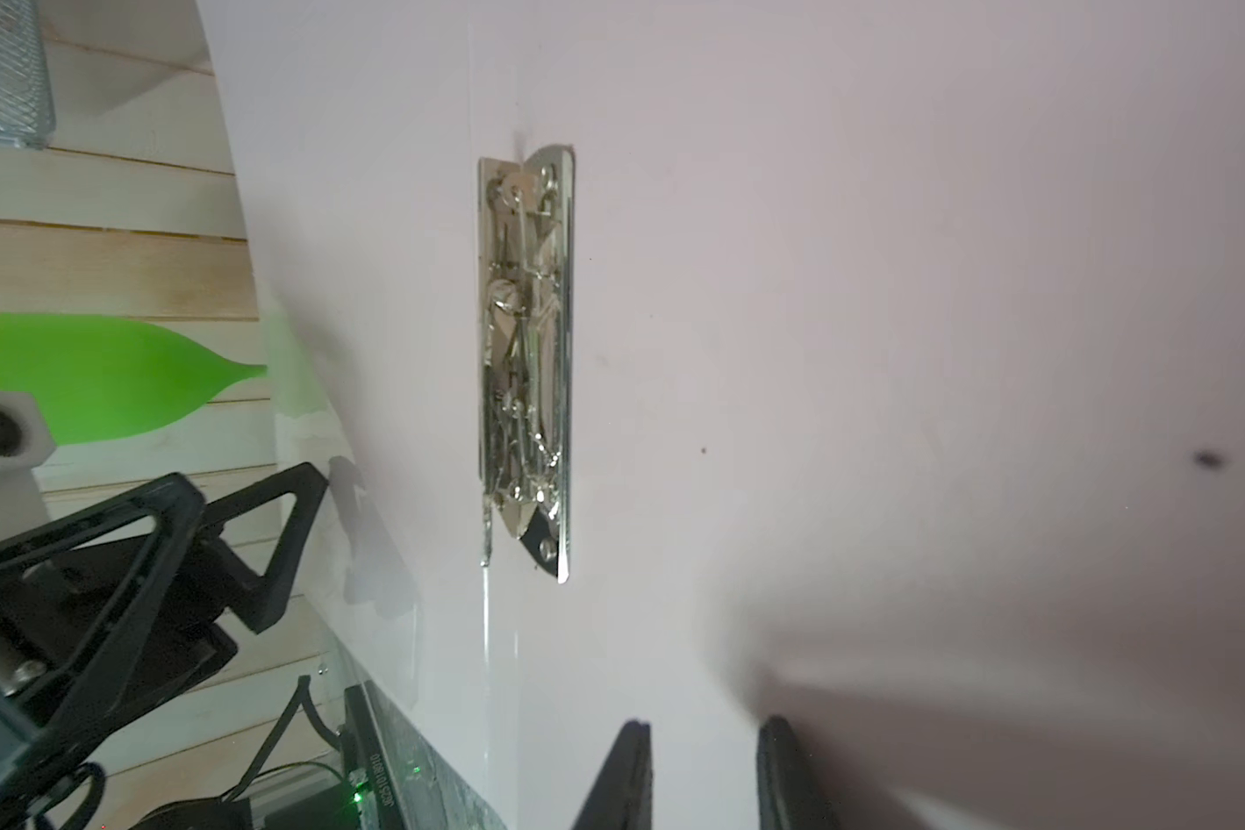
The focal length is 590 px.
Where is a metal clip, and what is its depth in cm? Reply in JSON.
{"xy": [522, 209], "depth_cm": 13.1}
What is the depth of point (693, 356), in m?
0.09
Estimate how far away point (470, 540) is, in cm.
18.7
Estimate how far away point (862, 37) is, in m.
0.06
